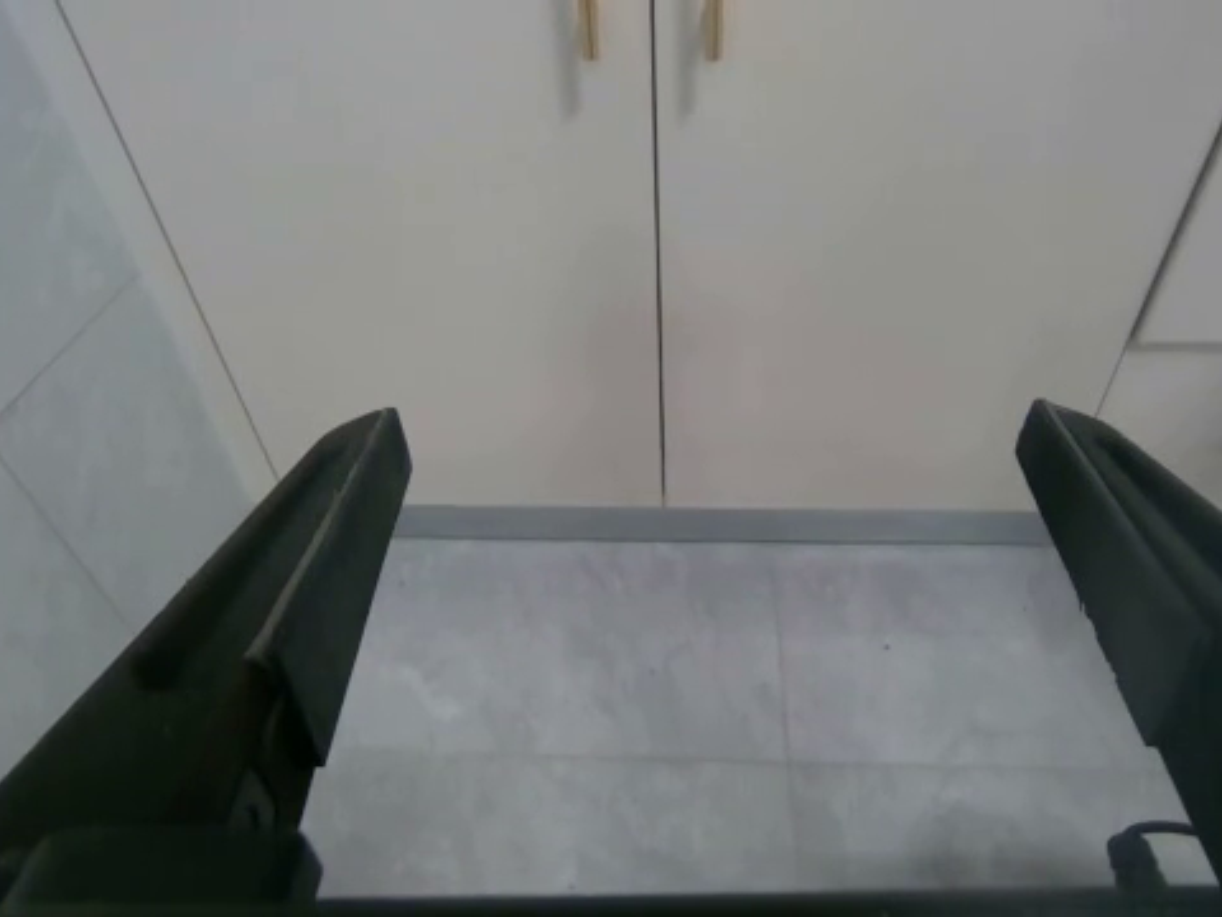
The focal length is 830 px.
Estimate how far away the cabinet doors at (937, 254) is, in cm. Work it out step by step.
Physical size ≈ 41.3 cm
Edge pixels: (663, 254), (1162, 254)
Size in pixels = 1162 - 663 = 499 px
Depth = focal length · physical size / size in pixels = 830 · 41.3 / 499 = 68.7 cm
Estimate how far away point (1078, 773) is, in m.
0.79
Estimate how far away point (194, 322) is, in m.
0.77
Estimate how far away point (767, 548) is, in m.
1.02
